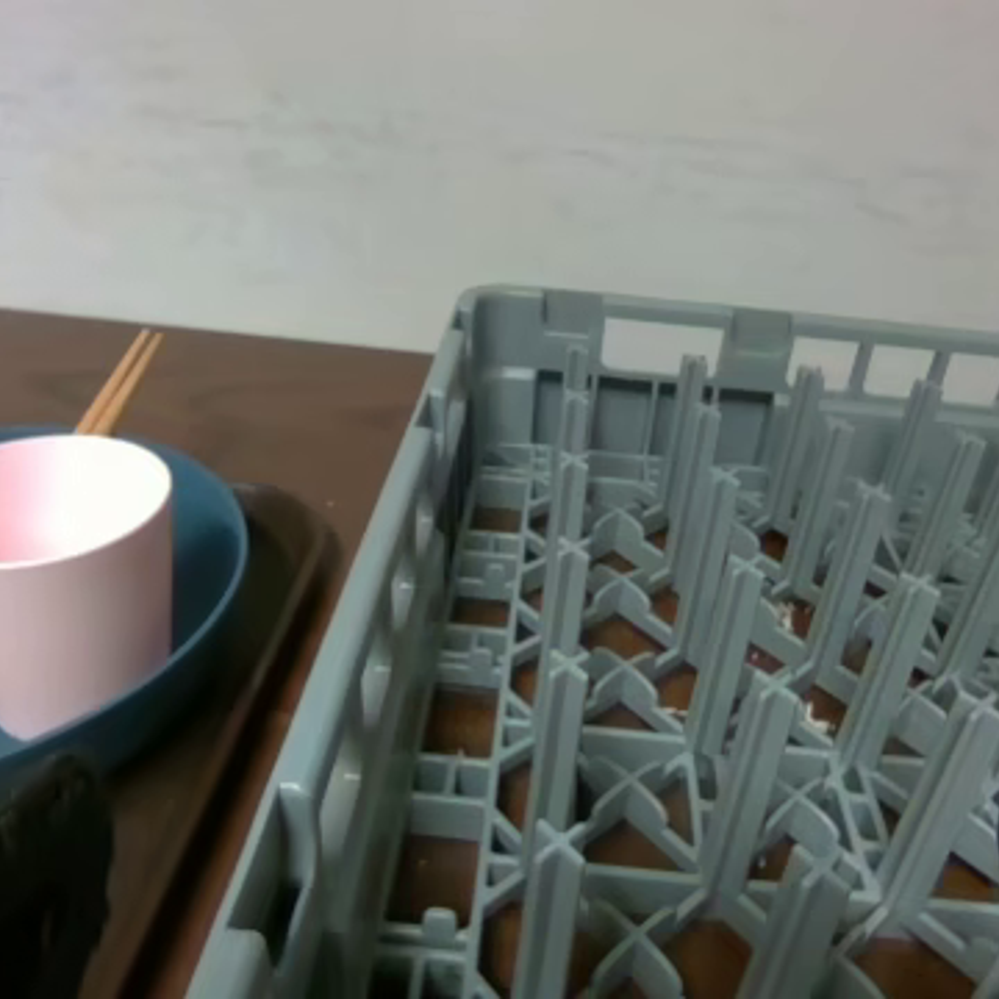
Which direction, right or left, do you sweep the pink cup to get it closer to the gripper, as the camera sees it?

right

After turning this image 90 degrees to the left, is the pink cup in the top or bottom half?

bottom

